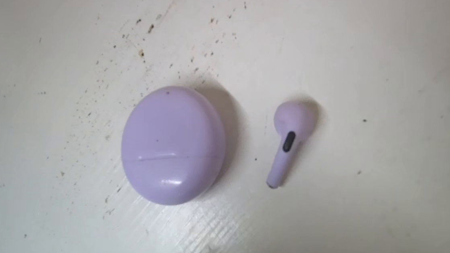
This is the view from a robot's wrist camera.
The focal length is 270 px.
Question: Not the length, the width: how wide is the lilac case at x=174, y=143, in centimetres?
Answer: Approx. 4.6 centimetres.

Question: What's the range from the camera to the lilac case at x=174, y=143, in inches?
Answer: Approx. 4.2 inches.

